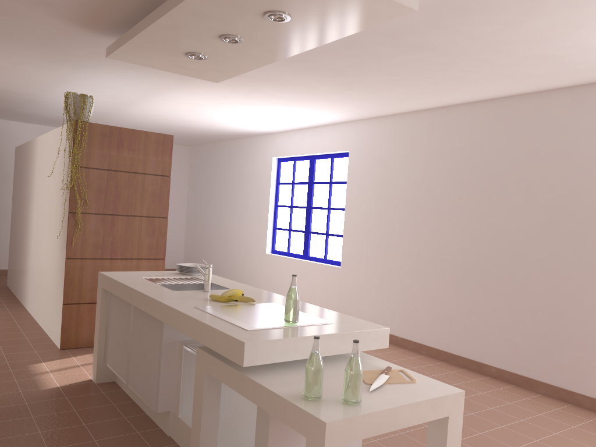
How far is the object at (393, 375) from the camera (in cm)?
223.6
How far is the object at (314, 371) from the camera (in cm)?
191.8
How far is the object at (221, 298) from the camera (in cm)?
293.0
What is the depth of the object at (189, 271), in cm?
404.3
